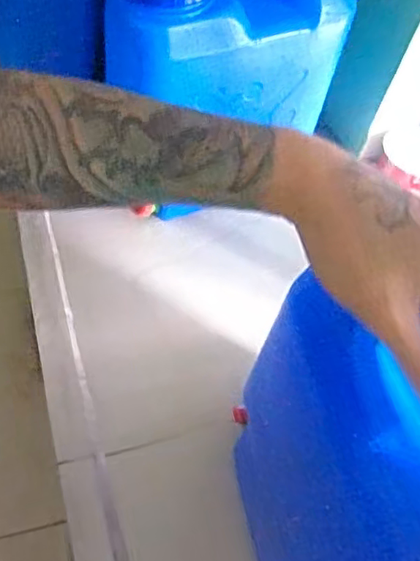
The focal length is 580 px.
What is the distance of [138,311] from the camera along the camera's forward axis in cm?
90.2

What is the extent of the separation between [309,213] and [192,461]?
0.584 meters

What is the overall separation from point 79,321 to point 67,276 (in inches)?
2.99

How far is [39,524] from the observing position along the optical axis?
1328 millimetres

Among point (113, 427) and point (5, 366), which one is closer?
point (113, 427)

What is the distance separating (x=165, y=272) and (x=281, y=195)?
0.651m

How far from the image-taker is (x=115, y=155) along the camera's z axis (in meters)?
0.302

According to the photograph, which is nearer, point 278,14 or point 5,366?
point 278,14

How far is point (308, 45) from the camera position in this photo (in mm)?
765

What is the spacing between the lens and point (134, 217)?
3.130 ft

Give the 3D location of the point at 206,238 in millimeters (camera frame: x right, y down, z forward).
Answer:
(-10, -73, 968)

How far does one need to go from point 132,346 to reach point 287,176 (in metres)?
0.626

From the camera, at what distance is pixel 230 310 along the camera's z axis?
3.029ft

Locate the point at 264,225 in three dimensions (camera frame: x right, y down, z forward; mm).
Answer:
(84, -95, 982)

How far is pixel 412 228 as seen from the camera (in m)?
0.277

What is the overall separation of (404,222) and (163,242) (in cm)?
69.8

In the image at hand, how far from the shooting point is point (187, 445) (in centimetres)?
81.9

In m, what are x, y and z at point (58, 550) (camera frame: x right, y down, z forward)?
(-0.329, 0.556, 1.309)

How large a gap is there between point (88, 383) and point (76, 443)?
0.276 feet

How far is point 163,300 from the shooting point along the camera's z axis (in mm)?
920
